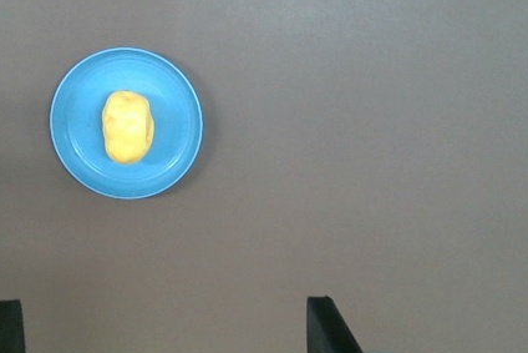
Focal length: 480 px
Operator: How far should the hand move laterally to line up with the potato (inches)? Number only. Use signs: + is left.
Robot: 2.7
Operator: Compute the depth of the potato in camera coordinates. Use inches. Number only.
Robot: 23.3
